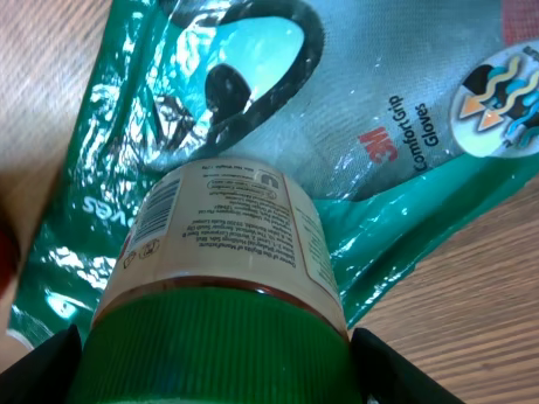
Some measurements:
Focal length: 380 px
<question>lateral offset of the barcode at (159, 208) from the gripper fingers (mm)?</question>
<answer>15 mm left</answer>
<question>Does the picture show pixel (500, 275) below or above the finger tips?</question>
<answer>above</answer>
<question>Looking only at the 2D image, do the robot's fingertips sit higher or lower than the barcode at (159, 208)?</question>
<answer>lower</answer>
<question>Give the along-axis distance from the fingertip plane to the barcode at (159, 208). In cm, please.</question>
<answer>about 2.1 cm</answer>
